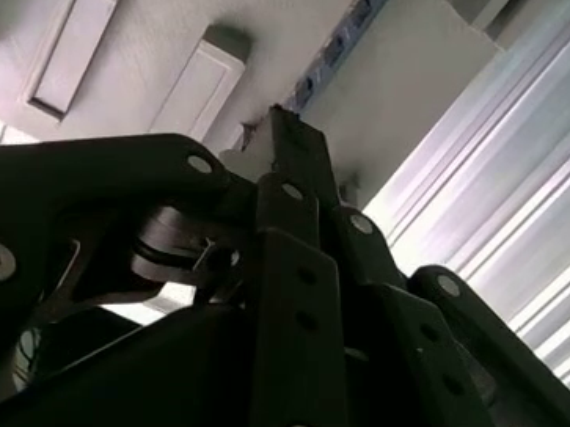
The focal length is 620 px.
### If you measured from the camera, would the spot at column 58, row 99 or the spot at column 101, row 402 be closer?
spot at column 101, row 402

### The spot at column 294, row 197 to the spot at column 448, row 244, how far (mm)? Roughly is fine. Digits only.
159

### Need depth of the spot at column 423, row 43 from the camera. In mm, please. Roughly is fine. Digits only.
216

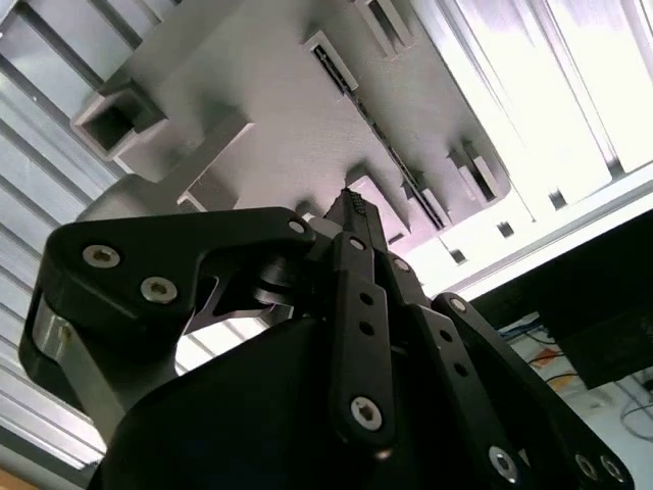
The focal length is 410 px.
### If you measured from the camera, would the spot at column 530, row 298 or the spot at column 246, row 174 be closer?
spot at column 246, row 174

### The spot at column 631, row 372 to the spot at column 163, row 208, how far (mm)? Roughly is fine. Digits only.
1231

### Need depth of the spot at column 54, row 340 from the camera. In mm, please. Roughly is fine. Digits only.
78

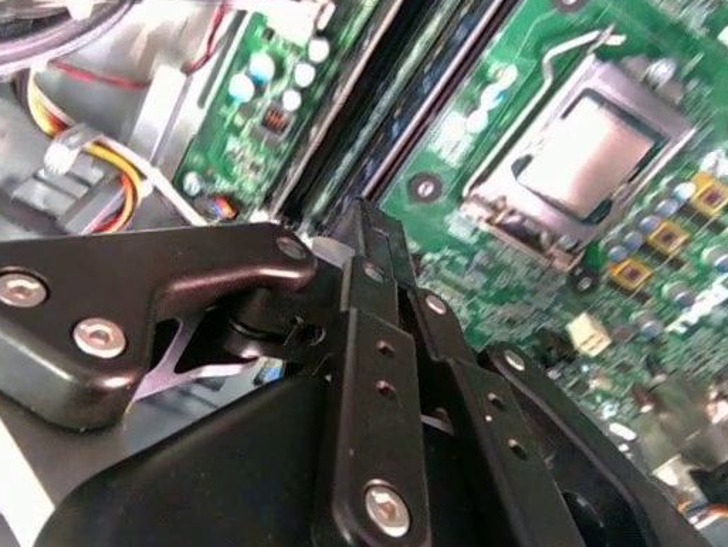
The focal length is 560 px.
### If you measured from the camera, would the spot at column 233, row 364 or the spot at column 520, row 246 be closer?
spot at column 233, row 364

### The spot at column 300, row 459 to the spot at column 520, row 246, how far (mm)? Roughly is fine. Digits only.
158

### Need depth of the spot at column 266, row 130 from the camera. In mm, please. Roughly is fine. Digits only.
189

